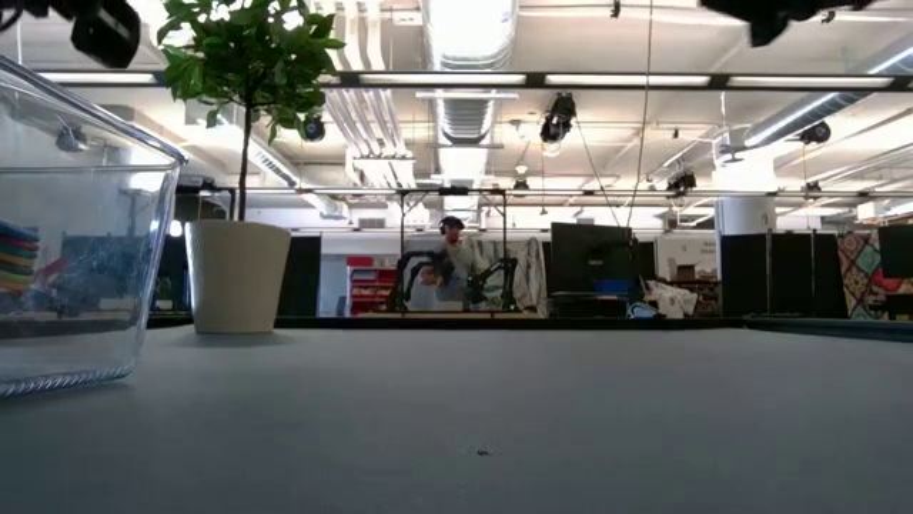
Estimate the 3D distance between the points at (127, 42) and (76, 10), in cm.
6.9
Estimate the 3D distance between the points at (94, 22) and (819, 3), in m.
0.662
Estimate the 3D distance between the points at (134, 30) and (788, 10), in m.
0.656
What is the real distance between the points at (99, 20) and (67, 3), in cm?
5.7
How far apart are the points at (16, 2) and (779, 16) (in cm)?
69.5
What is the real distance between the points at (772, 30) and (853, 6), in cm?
6.4
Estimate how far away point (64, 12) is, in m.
0.391
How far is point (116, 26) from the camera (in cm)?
43.9
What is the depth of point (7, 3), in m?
0.373
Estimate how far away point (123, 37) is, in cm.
44.9
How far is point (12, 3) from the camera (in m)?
0.373
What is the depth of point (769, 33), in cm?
48.5
